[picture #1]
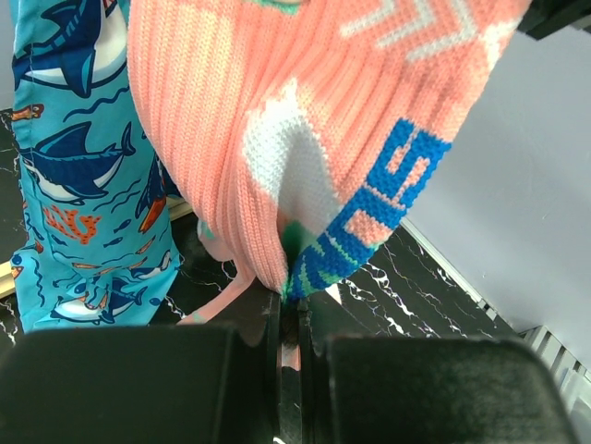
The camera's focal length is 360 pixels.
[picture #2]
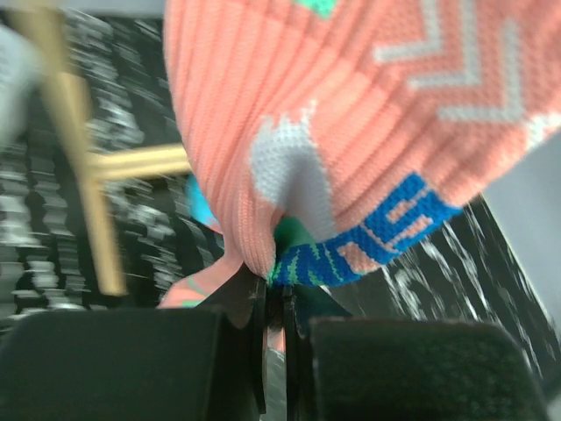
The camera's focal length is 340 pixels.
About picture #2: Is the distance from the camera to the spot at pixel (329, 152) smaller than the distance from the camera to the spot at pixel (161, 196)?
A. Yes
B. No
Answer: A.
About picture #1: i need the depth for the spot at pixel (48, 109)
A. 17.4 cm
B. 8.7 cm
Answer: A.
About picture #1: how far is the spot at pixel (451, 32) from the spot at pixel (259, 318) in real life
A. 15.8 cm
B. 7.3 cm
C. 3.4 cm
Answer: B.
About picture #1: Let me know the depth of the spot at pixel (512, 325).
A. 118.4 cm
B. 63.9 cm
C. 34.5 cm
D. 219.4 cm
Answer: B.
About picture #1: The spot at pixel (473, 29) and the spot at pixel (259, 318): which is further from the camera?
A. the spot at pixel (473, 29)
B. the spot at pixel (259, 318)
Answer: B.
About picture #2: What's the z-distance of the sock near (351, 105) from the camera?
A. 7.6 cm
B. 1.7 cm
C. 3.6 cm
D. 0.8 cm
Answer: A.
